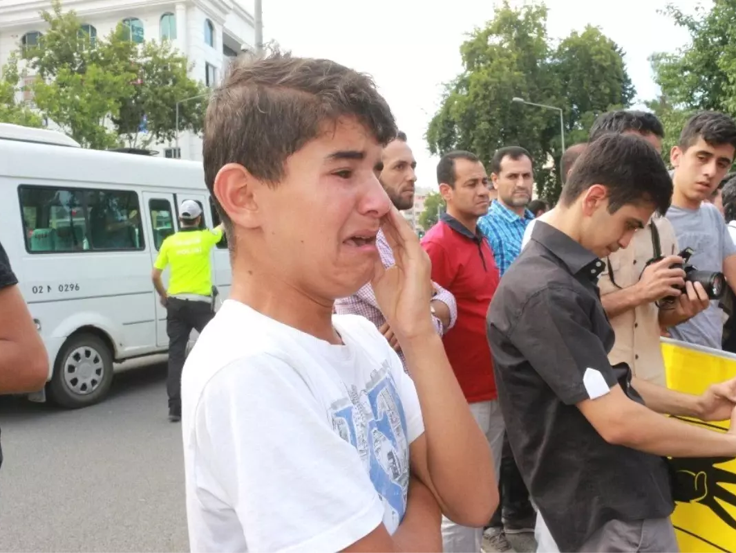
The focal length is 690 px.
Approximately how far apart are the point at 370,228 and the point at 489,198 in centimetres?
341

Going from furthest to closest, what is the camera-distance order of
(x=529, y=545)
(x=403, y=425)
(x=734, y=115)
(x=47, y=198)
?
1. (x=734, y=115)
2. (x=47, y=198)
3. (x=529, y=545)
4. (x=403, y=425)

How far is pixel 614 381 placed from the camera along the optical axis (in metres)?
1.95

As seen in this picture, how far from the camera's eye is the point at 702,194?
11.8ft

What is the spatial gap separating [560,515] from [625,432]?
0.38 metres

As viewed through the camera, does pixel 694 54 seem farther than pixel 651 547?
Yes

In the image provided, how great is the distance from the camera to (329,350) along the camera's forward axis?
122 cm

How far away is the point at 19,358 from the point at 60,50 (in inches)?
1017

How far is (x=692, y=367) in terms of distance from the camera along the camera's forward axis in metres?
3.08

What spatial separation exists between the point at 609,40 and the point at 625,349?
38.9 metres

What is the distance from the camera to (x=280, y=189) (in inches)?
45.3

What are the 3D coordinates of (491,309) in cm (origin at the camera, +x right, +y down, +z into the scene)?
(39, 11, 221)

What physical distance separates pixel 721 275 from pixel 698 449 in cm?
97

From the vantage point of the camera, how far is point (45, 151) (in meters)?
6.93

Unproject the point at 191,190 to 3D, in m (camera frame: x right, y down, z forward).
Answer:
(-2.18, -1.06, 8.61)

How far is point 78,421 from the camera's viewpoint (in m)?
6.69

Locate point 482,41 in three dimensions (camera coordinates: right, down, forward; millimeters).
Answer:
(5985, -12332, 36454)

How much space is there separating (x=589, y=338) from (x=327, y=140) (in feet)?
3.69

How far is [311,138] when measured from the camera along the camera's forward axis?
1.15 metres

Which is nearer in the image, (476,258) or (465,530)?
(465,530)

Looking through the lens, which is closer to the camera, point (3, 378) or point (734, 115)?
point (3, 378)

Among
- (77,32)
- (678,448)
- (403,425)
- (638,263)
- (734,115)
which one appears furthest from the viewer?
(77,32)

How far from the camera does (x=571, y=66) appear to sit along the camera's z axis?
3772cm
